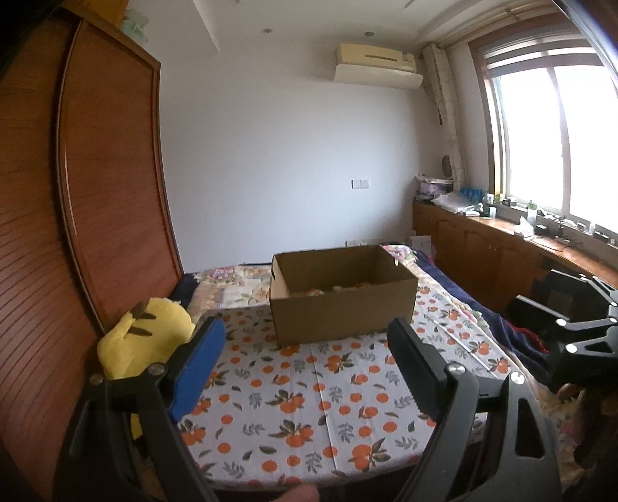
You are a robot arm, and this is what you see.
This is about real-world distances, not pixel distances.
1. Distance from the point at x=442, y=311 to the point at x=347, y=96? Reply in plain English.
Around 7.0 ft.
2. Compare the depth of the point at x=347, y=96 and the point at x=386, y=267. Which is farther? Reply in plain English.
The point at x=347, y=96 is the farther one.
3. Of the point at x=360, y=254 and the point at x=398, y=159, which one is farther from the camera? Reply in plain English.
The point at x=398, y=159 lies farther out.
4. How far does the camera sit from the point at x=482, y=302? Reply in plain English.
It's about 4.6 ft away.
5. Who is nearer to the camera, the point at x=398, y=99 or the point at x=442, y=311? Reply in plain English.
The point at x=442, y=311 is closer.
